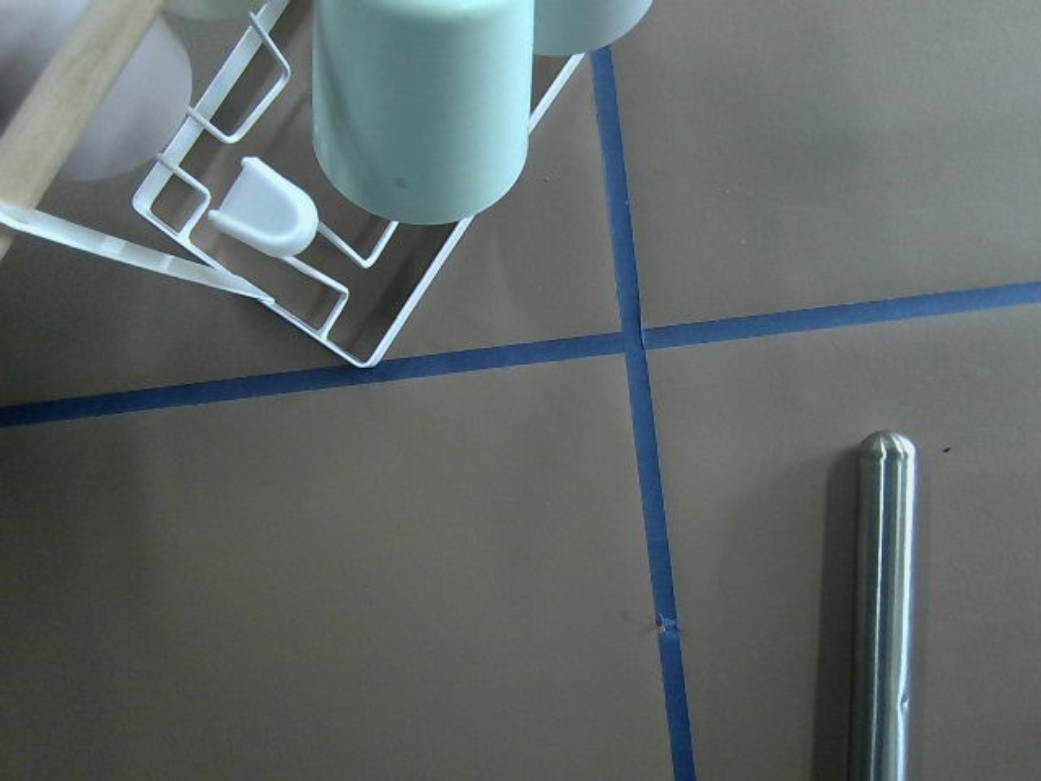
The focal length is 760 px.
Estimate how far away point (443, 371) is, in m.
0.351
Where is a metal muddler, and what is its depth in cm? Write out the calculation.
Location: (880, 736)
Edges: (856, 605), (911, 607)
Span in the image = sqrt((911 - 856)**2 + (607 - 605)**2) = 55 px
Actual span ~ 2.4 cm
Depth = focal length * actual span / span in the image = 760 * 2.4 / 55 = 33.2 cm
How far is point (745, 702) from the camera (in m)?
0.352
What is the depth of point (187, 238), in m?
0.347
